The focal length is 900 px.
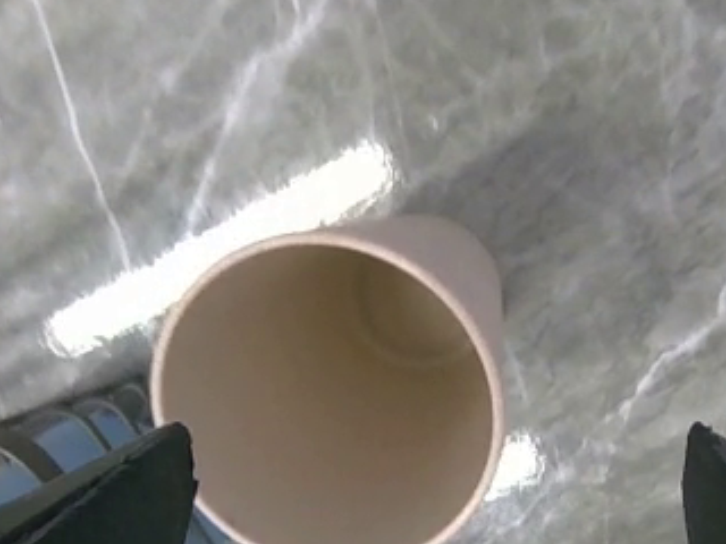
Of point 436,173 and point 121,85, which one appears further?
point 121,85

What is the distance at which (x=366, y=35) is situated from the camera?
1.057 ft

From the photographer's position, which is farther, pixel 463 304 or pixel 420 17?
pixel 420 17

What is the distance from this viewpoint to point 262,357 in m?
0.26

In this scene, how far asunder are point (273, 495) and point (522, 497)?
137 millimetres

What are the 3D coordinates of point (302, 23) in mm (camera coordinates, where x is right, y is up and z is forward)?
(-20, 87, 327)

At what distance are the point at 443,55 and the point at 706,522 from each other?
224 mm

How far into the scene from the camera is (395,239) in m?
0.22

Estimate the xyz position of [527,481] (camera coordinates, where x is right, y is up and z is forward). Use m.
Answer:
(0.064, -0.082, 0.340)

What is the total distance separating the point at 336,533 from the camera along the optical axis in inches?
9.11

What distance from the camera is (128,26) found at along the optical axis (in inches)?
13.52

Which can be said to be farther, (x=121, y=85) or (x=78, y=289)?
(x=78, y=289)

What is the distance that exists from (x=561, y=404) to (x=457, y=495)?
123 millimetres

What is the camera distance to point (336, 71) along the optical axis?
0.33 m

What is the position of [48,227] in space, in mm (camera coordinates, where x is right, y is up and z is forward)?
(-123, 17, 369)

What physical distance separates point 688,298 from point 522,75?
0.10 m

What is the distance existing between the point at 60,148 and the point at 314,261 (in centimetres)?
12.7

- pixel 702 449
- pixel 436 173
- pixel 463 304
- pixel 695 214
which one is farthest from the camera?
pixel 436 173

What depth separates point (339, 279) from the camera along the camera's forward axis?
1.064 ft

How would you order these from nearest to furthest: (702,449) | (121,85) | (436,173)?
1. (702,449)
2. (436,173)
3. (121,85)

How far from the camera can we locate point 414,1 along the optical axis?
12.42 inches

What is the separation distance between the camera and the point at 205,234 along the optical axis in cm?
35.3

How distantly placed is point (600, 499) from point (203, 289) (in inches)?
7.66
